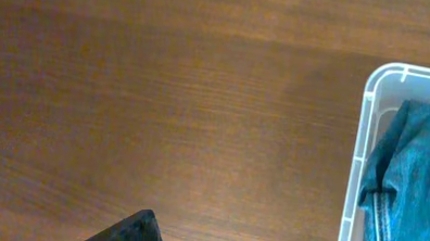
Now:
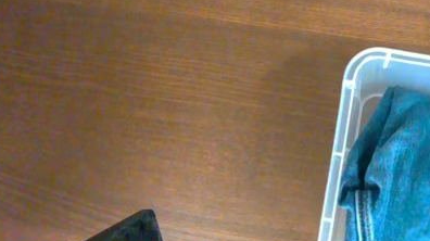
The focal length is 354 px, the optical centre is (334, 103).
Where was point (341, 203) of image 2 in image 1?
[360, 204]
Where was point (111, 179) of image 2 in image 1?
[141, 182]
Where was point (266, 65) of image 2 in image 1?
[289, 79]
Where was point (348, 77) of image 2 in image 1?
[368, 89]
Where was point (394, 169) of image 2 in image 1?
[410, 175]
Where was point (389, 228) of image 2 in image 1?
[404, 229]
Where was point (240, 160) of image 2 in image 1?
[263, 167]
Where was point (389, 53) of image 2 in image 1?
[406, 68]
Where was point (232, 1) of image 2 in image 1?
[260, 20]
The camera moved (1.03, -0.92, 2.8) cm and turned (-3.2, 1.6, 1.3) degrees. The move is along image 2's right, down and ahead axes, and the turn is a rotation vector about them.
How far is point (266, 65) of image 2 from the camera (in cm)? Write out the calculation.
Same point in image 1: (289, 79)
Lens distortion: small
With the camera's turn undone = (289, 79) rotated by (3.2, -1.6, -1.3) degrees = (278, 60)
Shift in x = 278 − 266 = 12 px
Pixels from centre = 278 − 334 = -56 px
Depth = (focal length × move right − pixels from centre × move ahead) ÷ shift = (354 × 1.03 − (-56) × 2.8) ÷ 12 = (364.62 − (-156.8)) ÷ 12 = 521.42 ÷ 12 = 43.5 cm
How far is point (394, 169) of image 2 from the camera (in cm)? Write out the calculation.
Same point in image 1: (410, 175)
Lens distortion: small
With the camera's turn undone = (410, 175) rotated by (3.2, -1.6, -1.3) degrees = (400, 153)
Shift in y = 153 − 169 = -16 px
Pixels from centre = 153 − 103 = 50 px
Depth = (focal length × move down − pixels from centre × move ahead) ÷ shift = (354 × (-0.92) − 50 × 2.8) ÷ (-16) = (-325.68 − 140) ÷ (-16) = -465.68 ÷ (-16) = 29.1 cm
